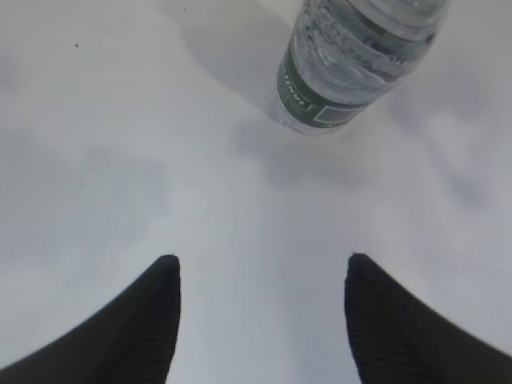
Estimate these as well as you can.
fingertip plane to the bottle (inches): 2.4
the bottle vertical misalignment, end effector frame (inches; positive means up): +2.6
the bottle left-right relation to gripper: right
